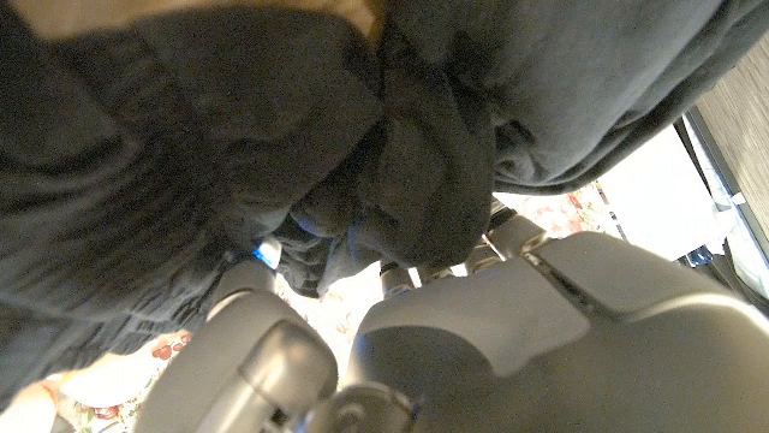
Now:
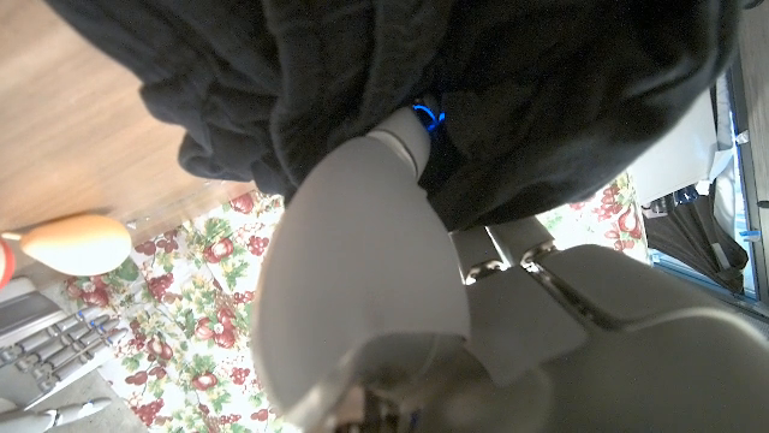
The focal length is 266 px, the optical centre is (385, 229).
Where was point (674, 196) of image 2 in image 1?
[688, 258]
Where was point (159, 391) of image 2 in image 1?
out of view
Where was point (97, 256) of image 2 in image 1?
[123, 386]
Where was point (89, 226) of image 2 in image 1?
[121, 357]
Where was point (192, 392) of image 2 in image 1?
out of view
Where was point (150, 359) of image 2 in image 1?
out of view
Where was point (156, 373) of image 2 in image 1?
out of view
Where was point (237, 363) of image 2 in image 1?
out of view
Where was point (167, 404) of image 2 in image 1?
out of view
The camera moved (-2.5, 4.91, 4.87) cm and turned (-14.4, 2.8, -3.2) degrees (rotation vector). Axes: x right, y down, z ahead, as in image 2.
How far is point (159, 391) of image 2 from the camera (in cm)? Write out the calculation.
In image 1: out of view, so can't triangulate
Depth by eye ≈ 86.6 cm
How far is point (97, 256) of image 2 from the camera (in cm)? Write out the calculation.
In image 1: (123, 386)
Lens distortion: small, but non-square pixels can throw off triangulation
Depth by eye ≈ 32.3 cm
